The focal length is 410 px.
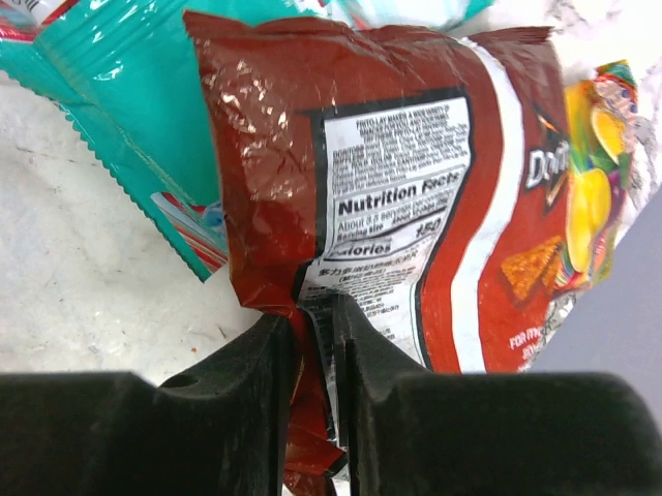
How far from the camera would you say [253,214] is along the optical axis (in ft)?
0.31

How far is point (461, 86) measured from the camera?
0.375 feet

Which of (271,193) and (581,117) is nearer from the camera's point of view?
(271,193)

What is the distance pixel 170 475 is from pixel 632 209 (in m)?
0.36

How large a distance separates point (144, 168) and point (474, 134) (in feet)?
0.32

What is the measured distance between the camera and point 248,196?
0.09m

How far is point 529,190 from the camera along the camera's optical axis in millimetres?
149

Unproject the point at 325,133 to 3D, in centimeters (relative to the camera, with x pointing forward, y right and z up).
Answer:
(9.4, -0.2, 2.7)

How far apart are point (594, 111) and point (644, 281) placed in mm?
203

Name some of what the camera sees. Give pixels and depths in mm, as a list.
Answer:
- red packet (341, 207): 101 mm
- teal packet (114, 103): 99 mm

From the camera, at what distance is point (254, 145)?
0.294ft

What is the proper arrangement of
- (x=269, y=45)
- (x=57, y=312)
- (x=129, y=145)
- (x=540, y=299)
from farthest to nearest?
(x=540, y=299) > (x=57, y=312) > (x=129, y=145) > (x=269, y=45)

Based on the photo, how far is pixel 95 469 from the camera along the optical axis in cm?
2.9

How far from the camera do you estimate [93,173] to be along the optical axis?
0.435ft

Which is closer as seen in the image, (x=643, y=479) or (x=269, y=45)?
(x=643, y=479)

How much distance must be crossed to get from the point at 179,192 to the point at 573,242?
0.618 ft

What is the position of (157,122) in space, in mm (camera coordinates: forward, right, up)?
(105, -45, 33)

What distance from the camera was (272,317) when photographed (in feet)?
0.38
